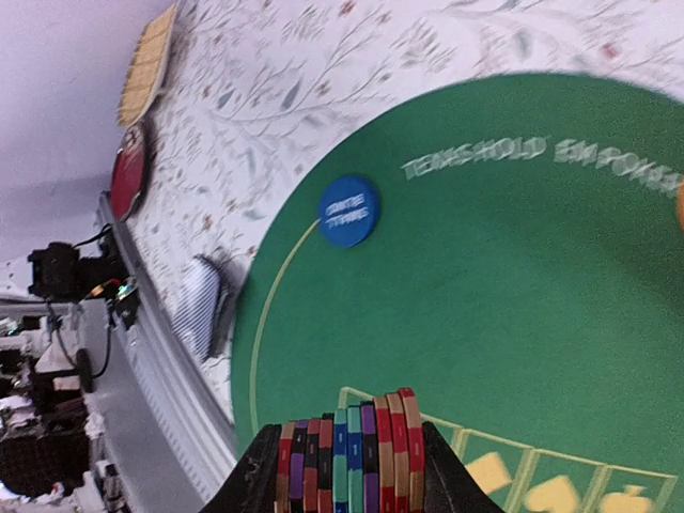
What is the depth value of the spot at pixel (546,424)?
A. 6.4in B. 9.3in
A
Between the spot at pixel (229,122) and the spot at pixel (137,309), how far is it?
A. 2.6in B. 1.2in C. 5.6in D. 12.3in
D
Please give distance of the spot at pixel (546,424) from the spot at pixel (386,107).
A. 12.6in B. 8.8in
B
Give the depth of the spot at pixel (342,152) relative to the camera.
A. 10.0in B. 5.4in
A
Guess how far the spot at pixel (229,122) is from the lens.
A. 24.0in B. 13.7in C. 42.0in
B
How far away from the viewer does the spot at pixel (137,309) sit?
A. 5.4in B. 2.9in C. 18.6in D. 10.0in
C
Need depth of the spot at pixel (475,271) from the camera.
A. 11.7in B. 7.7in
B
